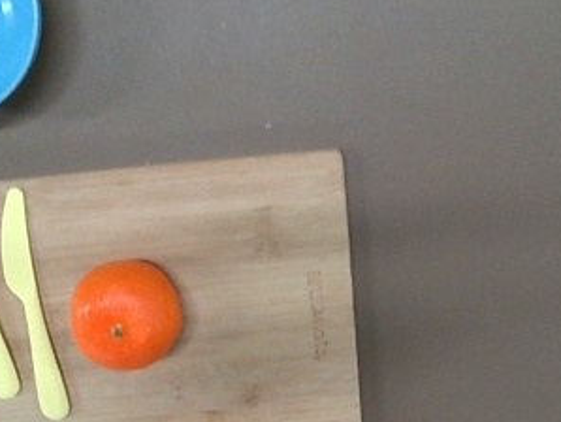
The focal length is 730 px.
to get centred horizontally in the frame, the orange at [125, 313] needs to go right.
The translation of the wooden cutting board at [234, 234] that puts it where the orange at [125, 313] is, in camera coordinates, is 6.8 cm left, 5.4 cm down and 4.4 cm back.
